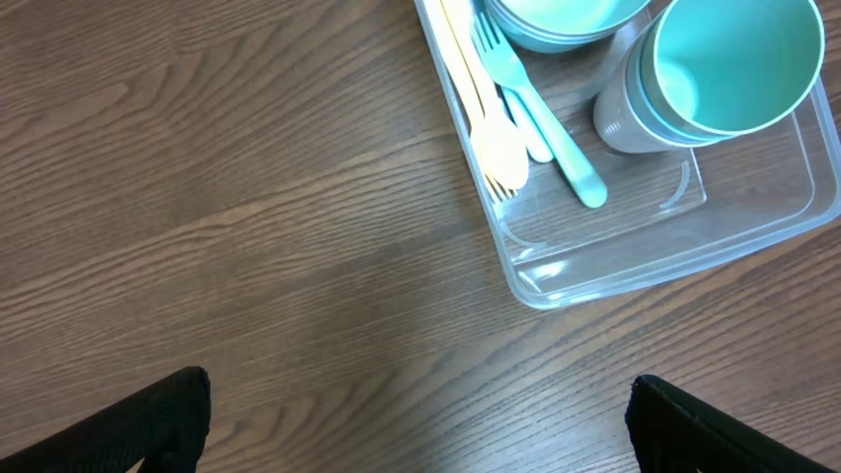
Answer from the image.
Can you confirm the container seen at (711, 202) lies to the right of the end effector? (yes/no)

Yes

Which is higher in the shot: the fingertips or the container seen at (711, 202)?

The container seen at (711, 202) is higher in the shot.

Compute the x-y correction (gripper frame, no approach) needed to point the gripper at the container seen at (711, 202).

Go 21.4 centimetres to the right and 4.2 centimetres down.

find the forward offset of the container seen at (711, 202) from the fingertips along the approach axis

22.3 centimetres along the approach axis.

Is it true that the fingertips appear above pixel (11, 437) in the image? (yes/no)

Yes.

